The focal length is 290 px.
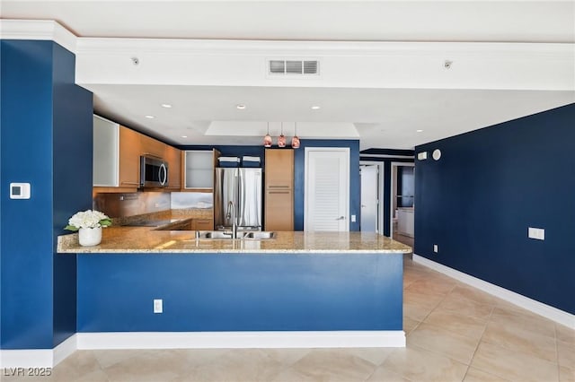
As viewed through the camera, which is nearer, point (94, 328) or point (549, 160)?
point (94, 328)

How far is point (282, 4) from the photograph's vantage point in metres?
1.87

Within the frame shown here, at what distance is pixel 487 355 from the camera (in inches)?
94.7

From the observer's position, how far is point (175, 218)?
520 centimetres

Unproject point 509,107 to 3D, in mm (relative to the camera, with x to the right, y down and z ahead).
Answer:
(2310, -873, 2971)

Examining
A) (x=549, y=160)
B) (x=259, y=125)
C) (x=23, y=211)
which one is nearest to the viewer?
(x=23, y=211)

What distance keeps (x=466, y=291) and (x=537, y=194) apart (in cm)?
156

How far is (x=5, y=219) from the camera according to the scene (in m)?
2.14

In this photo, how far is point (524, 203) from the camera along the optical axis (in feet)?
11.4

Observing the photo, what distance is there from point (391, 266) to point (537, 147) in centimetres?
242

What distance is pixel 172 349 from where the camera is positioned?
8.15ft

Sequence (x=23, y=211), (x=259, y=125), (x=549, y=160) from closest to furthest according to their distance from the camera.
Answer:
(x=23, y=211) → (x=549, y=160) → (x=259, y=125)

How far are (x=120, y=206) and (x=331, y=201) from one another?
317 cm

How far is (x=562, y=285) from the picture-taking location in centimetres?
305

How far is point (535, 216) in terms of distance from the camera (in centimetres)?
333

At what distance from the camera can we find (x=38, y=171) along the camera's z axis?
215 cm

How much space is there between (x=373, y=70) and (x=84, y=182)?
2.63 metres

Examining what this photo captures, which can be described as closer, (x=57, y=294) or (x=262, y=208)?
(x=57, y=294)

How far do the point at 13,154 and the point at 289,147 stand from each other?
3486 mm

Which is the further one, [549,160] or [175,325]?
[549,160]

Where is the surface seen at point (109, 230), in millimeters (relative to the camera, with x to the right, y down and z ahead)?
(-2047, 449, 3283)

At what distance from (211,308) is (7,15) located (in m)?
2.70

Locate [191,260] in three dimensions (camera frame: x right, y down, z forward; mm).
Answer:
(-845, 615, 2525)
